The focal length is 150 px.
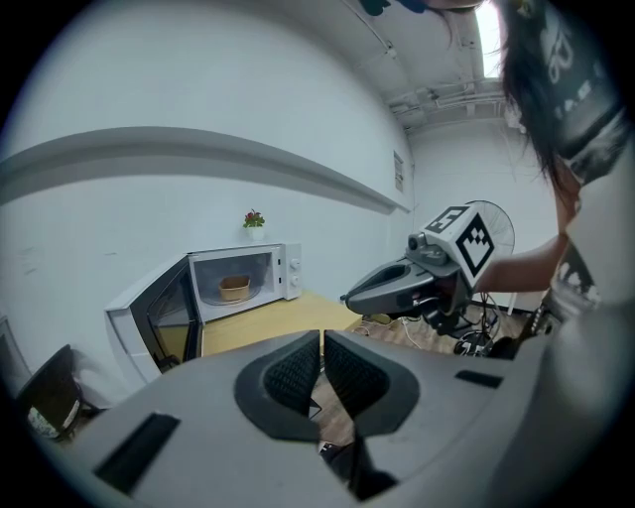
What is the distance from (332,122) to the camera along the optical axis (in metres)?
0.949

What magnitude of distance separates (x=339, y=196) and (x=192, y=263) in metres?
1.199

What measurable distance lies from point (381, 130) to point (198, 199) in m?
2.095

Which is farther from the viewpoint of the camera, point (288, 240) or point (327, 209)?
point (327, 209)

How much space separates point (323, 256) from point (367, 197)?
36.17 inches

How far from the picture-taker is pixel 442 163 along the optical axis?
192.6 cm

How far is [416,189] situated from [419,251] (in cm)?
296.2

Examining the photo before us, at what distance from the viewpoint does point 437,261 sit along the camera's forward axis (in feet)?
0.468

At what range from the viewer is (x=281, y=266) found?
614 mm

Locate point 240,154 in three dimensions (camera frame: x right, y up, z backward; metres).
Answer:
(-0.438, 0.559, -0.699)

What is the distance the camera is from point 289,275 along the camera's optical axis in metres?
0.618

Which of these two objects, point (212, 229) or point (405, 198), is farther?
point (405, 198)

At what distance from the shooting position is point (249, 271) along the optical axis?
78.1 cm

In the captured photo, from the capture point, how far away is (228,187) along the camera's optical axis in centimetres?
69.2

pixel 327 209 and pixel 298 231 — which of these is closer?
pixel 298 231

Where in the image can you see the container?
(234,288)

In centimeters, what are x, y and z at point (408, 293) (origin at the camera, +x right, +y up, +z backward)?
(9.6, -4.3, -14.3)

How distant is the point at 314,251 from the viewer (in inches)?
45.18
